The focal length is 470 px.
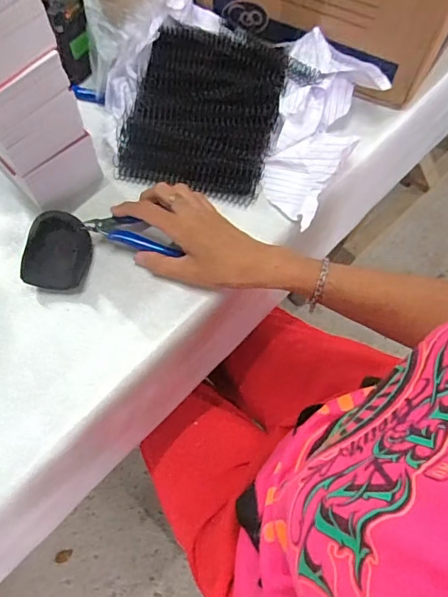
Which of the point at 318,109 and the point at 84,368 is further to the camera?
the point at 318,109

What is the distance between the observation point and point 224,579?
482 millimetres

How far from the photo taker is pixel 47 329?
1.446 feet

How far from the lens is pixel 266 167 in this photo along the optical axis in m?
0.519

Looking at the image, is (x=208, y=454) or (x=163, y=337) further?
(x=208, y=454)

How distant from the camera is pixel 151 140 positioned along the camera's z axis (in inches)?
19.68

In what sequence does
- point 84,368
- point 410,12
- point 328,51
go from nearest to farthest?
1. point 84,368
2. point 410,12
3. point 328,51

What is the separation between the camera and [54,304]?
1.483ft

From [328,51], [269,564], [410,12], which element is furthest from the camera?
[328,51]

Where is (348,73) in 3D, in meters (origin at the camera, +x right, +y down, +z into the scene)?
(0.124, -0.231, 0.510)

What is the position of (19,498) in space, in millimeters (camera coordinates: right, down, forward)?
(-177, 173, 383)

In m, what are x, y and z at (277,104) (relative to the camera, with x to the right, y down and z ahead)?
(0.054, -0.209, 0.523)

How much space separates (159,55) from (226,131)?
0.124 metres

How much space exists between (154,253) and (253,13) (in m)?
0.314

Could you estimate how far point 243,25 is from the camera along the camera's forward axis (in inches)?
22.12

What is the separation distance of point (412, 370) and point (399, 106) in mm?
347

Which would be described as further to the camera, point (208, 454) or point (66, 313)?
point (208, 454)

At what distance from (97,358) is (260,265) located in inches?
6.79

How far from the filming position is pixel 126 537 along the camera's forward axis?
1.051 metres

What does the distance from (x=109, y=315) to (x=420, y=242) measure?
3.653ft

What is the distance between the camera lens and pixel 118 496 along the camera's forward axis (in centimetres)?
108.1

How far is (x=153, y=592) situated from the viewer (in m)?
1.007

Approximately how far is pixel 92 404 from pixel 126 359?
0.050 meters
